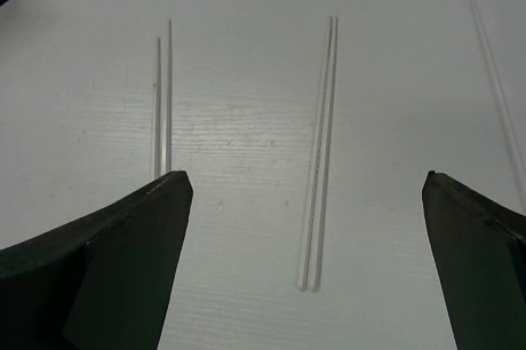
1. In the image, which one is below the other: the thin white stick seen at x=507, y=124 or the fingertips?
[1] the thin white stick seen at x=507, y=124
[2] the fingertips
2
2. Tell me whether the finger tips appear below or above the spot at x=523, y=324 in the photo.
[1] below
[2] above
2
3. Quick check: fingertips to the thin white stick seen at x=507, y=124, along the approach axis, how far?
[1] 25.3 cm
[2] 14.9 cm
2
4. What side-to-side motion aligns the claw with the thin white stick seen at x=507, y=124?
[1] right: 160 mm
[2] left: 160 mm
1
